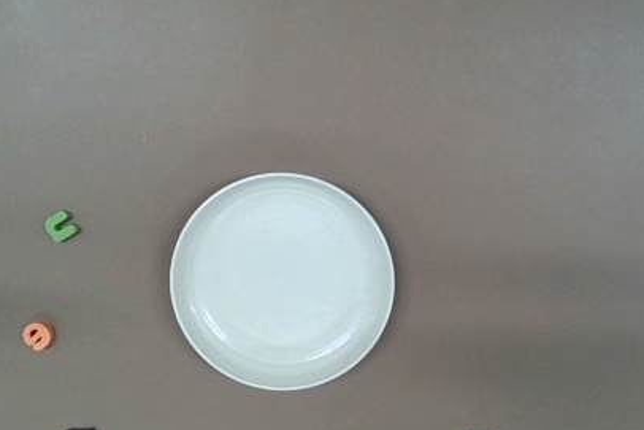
To fit around the plate located at (281, 267), the fingers should spread 198 mm.
